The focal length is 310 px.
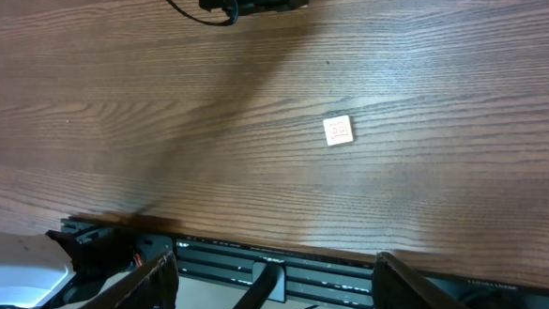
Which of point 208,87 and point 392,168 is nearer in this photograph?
point 392,168

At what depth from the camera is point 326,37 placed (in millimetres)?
375

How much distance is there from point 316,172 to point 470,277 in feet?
0.671

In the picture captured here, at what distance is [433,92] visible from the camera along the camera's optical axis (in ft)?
1.117

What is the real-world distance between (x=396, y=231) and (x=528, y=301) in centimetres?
14.1

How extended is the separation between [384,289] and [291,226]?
0.334 m

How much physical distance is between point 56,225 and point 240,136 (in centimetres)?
43.0

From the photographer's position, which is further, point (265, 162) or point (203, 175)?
point (203, 175)

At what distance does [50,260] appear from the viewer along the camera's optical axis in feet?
1.085

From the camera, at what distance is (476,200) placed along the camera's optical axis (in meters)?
0.335

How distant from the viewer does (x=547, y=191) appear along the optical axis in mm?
312

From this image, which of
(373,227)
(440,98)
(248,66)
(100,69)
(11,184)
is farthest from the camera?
(11,184)

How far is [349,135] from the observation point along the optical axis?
35.4 cm

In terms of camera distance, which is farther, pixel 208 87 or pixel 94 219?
pixel 94 219

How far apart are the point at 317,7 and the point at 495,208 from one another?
1.012 ft

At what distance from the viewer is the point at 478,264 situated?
0.340m

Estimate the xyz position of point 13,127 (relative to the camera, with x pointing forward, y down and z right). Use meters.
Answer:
(0.592, -0.054, -0.513)

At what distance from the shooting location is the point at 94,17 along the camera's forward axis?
498mm

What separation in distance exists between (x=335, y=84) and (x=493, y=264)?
0.886 ft

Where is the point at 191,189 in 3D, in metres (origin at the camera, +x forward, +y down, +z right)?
(0.462, 0.053, -0.125)

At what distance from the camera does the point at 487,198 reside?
1.087ft

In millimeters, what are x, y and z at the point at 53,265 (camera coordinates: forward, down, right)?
(332, 123, -245)

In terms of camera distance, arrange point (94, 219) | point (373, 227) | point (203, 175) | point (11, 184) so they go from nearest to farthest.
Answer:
point (373, 227)
point (203, 175)
point (94, 219)
point (11, 184)
